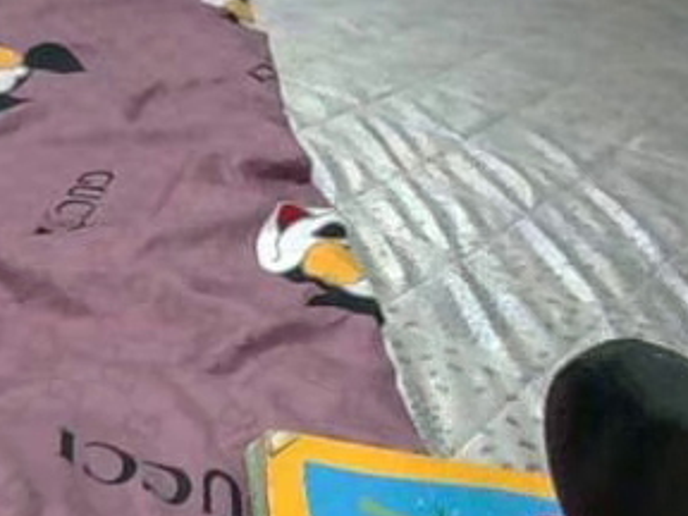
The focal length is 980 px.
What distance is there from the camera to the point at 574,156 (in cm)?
81.1

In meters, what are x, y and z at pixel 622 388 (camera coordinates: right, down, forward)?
(0.025, 0.012, 0.093)

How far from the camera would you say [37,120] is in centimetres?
65.4

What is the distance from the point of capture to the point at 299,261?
541mm

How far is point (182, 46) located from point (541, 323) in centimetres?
40.6

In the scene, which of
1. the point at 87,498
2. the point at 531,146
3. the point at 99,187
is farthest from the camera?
the point at 531,146

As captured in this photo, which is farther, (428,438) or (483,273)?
(483,273)

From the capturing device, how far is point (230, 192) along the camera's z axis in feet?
1.91

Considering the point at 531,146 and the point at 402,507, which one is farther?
the point at 531,146

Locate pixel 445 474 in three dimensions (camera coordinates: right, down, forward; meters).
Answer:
(0.039, 0.086, 0.390)

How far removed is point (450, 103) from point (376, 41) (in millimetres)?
154

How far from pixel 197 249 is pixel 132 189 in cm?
7.9

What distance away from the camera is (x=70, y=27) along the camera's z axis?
808 millimetres

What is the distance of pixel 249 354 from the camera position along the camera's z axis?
450 millimetres

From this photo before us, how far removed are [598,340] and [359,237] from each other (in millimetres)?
156

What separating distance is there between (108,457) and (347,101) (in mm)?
556

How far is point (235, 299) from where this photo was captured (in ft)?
1.62

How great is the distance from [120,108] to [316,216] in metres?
0.19

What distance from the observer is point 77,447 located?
0.32m

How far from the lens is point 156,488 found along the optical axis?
1.047 ft

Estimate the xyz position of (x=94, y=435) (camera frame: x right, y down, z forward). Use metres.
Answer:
(-0.088, 0.063, 0.330)

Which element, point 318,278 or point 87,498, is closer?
point 87,498

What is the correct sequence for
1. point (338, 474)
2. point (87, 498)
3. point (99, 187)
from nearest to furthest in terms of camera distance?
point (87, 498) → point (338, 474) → point (99, 187)
